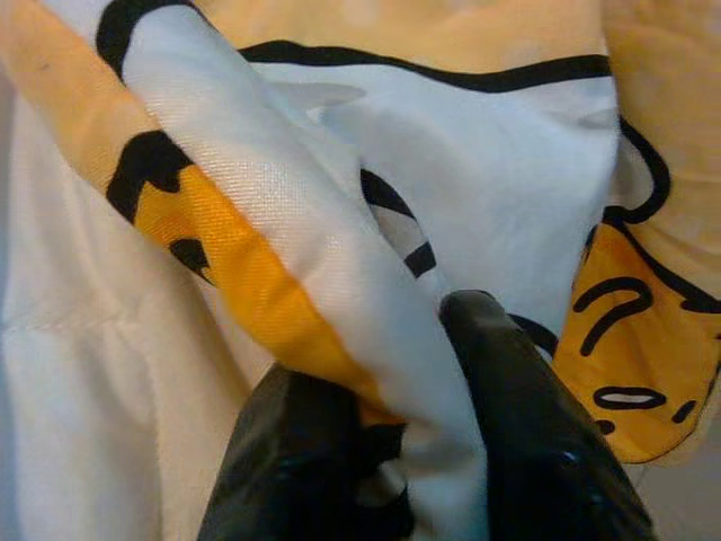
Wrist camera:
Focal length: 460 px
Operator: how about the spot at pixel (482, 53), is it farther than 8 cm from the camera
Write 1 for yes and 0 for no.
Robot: 1
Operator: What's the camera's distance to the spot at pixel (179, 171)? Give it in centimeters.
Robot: 6.3 cm
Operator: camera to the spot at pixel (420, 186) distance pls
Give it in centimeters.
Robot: 10.6 cm
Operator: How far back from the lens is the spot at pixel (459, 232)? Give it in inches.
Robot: 4.3 in
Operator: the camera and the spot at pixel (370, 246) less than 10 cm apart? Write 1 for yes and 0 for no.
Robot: 1
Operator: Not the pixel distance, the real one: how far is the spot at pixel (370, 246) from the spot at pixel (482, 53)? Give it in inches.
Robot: 3.3 in
